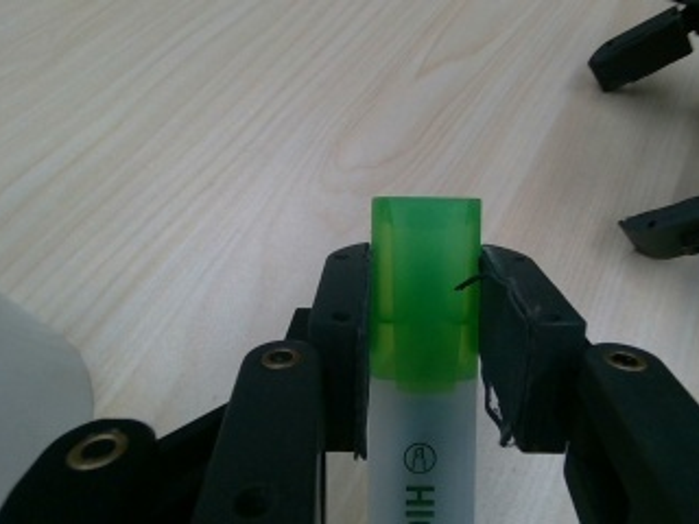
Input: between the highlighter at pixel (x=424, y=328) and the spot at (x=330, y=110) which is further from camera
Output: The spot at (x=330, y=110).
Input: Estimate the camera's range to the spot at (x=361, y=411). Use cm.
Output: 7.6 centimeters.
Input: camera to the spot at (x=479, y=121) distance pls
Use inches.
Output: 8.7 inches.
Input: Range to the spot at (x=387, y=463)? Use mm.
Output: 86 millimeters.
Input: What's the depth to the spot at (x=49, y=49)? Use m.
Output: 0.246 meters.
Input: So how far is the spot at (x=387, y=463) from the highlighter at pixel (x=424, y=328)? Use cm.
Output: 2.6 centimeters.
